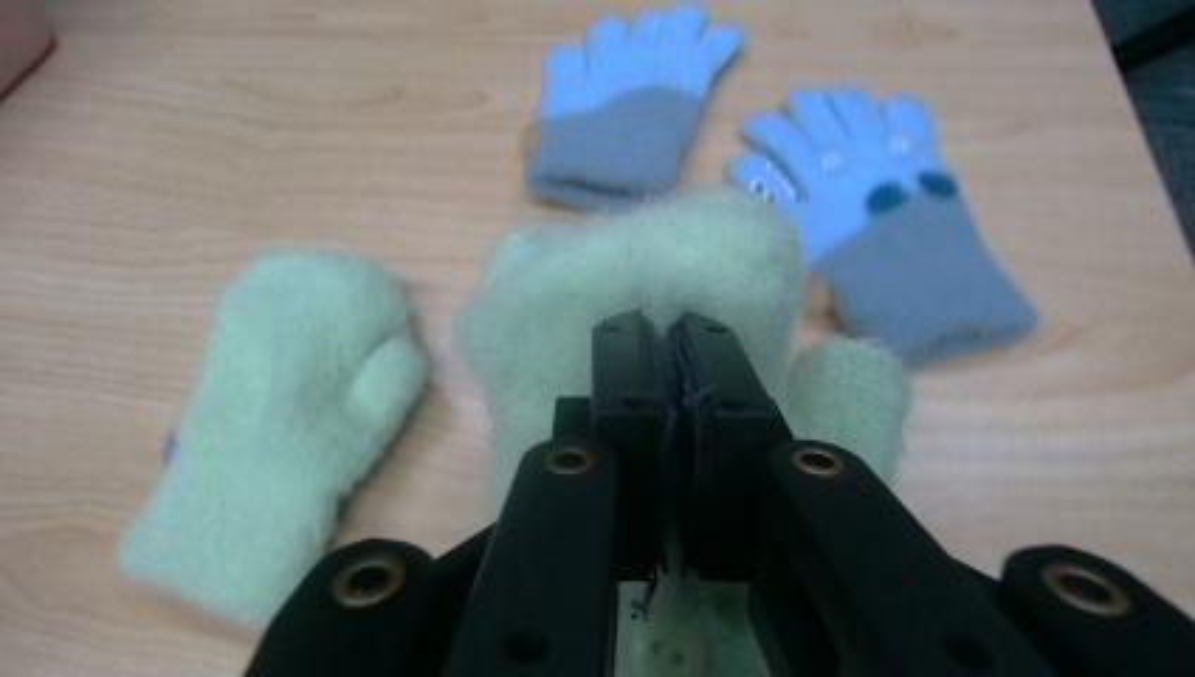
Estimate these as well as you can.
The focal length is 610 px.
The green mitten at (314, 373) or the blue glove at (629, 80): which one is nearer the camera? -> The green mitten.
How big is the green mitten at (314, 373) along its longest side? -> 0.11 m.
How far is the green mitten at (314, 373) from the blue glove at (629, 80)? -> 0.18 m.
